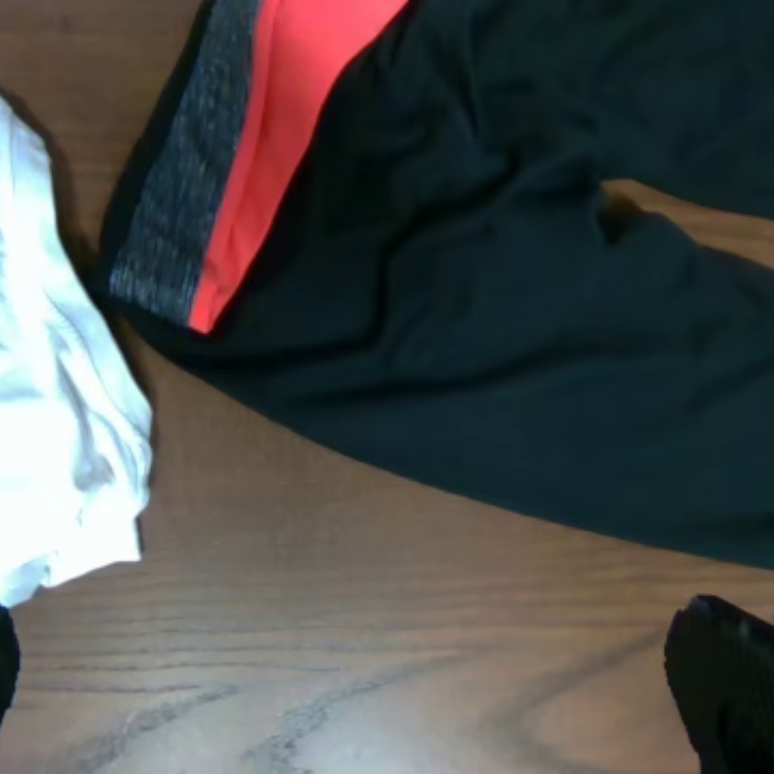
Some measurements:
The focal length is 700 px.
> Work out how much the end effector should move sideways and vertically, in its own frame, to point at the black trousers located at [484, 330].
Right: 7.1 cm, then down: 5.8 cm.
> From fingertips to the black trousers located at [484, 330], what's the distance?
Approximately 27.5 cm.
